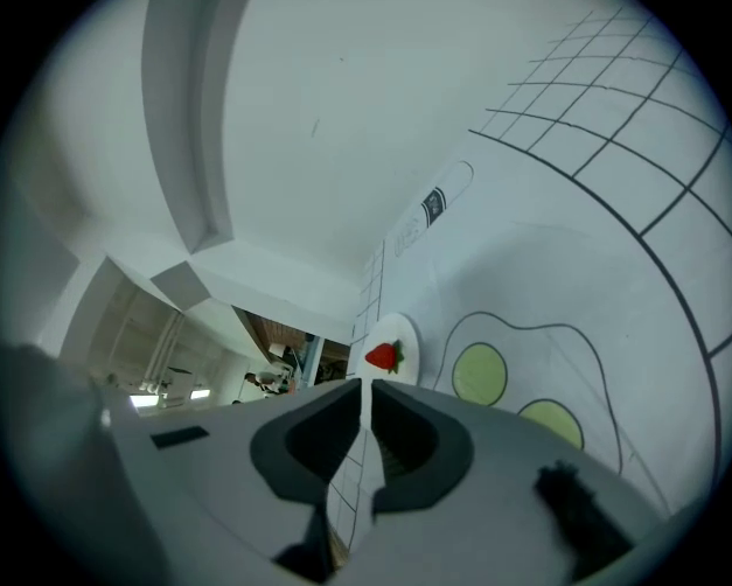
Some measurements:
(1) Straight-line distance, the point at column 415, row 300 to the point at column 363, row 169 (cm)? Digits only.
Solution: 38.3
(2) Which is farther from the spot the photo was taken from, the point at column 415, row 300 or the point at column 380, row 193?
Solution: point at column 380, row 193
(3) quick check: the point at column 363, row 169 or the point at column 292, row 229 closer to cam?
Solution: point at column 363, row 169
